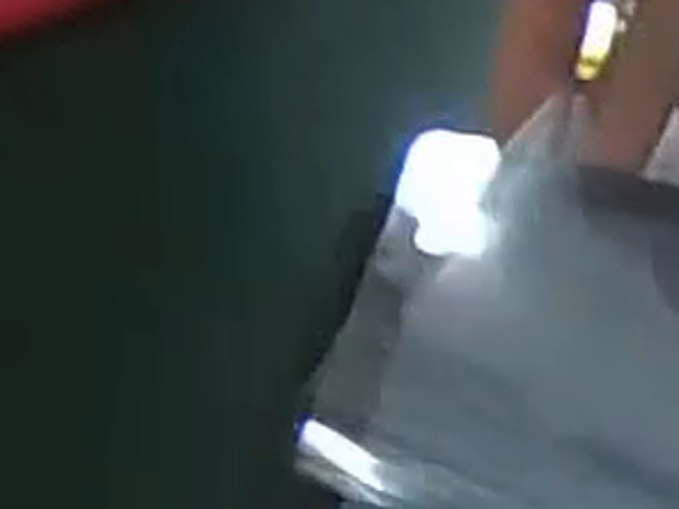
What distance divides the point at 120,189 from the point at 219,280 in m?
0.036

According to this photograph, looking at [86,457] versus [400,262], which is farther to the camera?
[86,457]

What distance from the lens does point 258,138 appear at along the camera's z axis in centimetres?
43.5

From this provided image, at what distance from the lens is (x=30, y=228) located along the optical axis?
1.450 ft

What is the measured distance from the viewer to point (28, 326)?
0.444 m

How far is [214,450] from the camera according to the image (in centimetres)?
45.0

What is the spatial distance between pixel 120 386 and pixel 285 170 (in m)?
0.073

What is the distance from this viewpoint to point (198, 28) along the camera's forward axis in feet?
1.384

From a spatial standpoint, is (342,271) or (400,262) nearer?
(400,262)

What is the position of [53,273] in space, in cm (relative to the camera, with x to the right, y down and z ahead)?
(-7.5, 0.5, 44.5)

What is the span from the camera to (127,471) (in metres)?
0.448

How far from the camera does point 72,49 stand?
423mm

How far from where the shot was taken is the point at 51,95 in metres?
0.429

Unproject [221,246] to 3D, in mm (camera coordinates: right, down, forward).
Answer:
(-31, -2, 446)

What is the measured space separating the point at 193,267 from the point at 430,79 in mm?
82

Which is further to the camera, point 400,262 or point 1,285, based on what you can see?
point 1,285

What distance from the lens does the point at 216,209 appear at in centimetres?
44.2

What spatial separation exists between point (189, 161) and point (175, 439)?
0.075 meters

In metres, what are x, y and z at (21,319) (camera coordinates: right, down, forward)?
(-0.083, 0.017, 0.444)

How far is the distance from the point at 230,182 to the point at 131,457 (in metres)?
0.078
